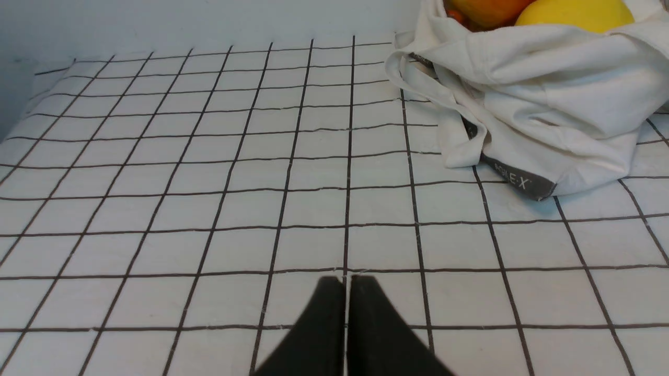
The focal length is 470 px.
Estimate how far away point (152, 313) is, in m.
0.286
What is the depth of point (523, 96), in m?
0.350
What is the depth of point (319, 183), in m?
0.364
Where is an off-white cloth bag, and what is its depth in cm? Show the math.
Location: (546, 92)
Edges: (527, 26), (527, 195)
Size in pixels = 195 - 26 = 169 px
Physical size ~ 12.0 cm
Depth = focal length * physical size / size in pixels = 470 * 12.0 / 169 = 33.4 cm
